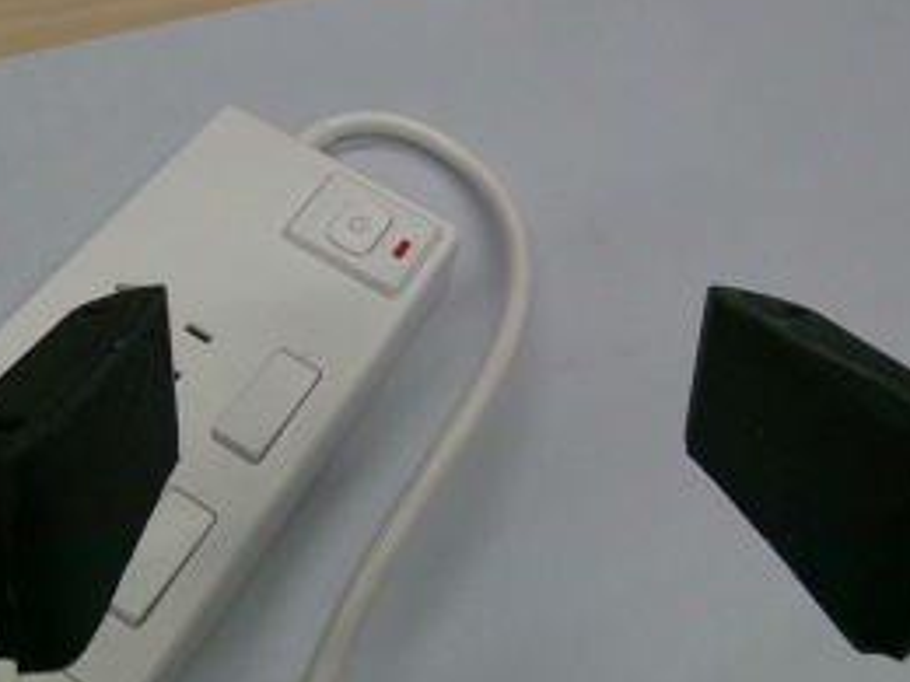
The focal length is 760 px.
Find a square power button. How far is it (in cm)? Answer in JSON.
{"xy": [351, 229], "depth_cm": 21.5}
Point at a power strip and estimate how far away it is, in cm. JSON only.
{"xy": [299, 260], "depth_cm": 21.1}
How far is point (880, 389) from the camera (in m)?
0.078
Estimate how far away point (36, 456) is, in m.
0.071
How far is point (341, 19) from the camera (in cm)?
29.3
